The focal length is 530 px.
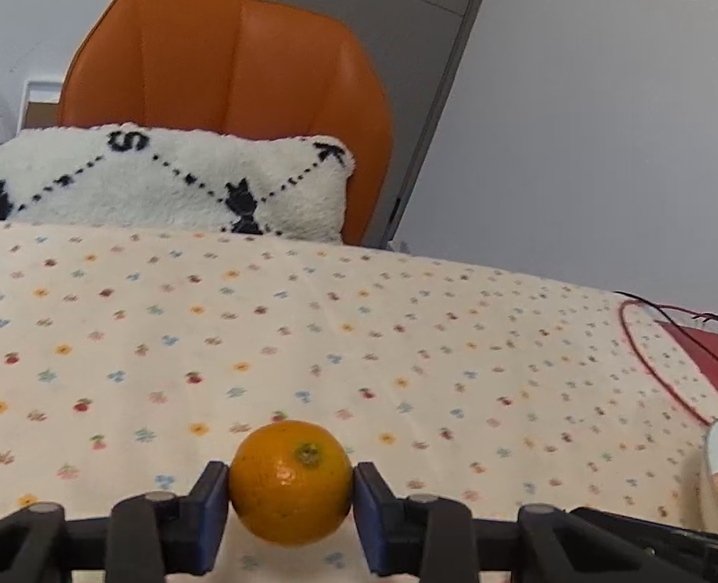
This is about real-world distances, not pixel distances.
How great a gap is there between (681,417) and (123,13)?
777mm

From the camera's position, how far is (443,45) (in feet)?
5.68

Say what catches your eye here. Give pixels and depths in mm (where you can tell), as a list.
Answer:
- red cable (649, 367)
- orange padded chair (229, 66): 721 mm
- bench (158, 337): 252 mm
- fluffy white cushion (172, 180): 594 mm

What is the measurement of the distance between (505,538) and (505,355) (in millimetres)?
267

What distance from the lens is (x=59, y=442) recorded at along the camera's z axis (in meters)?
0.18

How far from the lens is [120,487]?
6.81 inches

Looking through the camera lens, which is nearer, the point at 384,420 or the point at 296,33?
the point at 384,420

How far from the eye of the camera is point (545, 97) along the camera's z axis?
1392 millimetres

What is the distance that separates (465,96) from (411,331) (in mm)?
1611

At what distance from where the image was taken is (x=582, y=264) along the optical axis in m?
1.25

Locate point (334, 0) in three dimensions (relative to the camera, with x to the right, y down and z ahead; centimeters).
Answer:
(-5.3, -94.1, 152.4)

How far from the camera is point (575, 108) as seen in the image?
4.214 ft

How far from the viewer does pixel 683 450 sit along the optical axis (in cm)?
33.2

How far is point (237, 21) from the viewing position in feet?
2.33

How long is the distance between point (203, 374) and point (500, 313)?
0.808 ft

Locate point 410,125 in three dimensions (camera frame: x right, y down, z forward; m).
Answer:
(0.196, -0.607, 1.876)

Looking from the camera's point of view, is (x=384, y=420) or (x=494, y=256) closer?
(x=384, y=420)

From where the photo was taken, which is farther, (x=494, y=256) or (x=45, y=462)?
(x=494, y=256)
